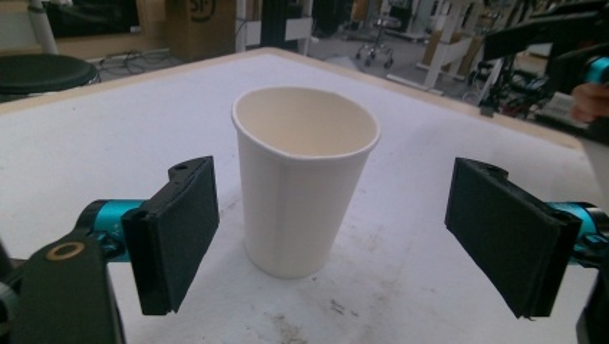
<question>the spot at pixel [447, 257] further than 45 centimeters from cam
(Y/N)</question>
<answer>N</answer>
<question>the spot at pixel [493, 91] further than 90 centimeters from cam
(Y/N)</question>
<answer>Y</answer>
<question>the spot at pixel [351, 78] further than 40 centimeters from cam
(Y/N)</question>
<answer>Y</answer>
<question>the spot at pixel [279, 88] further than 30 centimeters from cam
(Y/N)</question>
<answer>N</answer>
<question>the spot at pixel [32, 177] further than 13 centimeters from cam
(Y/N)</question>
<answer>Y</answer>
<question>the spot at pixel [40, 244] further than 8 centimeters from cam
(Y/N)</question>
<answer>Y</answer>
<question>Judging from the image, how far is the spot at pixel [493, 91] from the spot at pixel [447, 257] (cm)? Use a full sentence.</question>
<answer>The actual distance between the spot at pixel [493, 91] and the spot at pixel [447, 257] is close to 172.3 centimeters.</answer>
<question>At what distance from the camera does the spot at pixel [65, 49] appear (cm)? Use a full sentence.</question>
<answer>The distance from the camera to the spot at pixel [65, 49] is 204.0 centimeters.</answer>
